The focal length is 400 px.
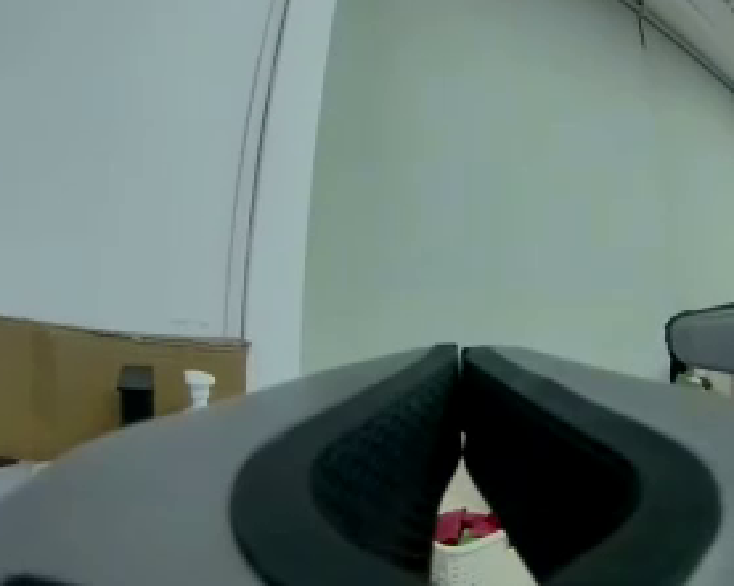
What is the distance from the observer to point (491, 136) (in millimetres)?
1137

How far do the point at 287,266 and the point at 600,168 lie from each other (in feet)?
4.388

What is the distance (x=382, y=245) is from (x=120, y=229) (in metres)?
0.585

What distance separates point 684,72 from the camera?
71.22 inches

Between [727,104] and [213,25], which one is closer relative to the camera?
[213,25]

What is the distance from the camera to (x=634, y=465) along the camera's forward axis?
58 mm

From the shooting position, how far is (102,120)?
0.593 meters

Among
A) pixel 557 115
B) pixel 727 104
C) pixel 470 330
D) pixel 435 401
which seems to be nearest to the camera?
pixel 435 401

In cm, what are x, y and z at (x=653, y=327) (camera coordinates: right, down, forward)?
(124.8, 23.5, 155.6)

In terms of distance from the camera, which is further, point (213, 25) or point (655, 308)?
point (655, 308)

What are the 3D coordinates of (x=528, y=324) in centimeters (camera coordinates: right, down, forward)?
(50.0, 12.0, 123.0)

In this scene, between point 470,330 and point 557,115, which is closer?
point 470,330

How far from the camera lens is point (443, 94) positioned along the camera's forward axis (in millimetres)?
1058

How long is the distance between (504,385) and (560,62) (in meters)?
1.667

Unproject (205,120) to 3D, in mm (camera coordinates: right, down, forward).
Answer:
(-298, -284, 660)

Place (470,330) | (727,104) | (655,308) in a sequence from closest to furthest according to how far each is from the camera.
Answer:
1. (470,330)
2. (655,308)
3. (727,104)

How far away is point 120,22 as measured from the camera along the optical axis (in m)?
0.576

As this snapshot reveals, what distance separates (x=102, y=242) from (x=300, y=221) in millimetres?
328

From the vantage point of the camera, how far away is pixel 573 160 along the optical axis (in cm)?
130.8

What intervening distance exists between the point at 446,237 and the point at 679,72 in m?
2.233

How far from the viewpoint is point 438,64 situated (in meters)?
1.046

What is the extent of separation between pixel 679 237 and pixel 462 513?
185.9 cm

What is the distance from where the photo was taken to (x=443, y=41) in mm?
1048
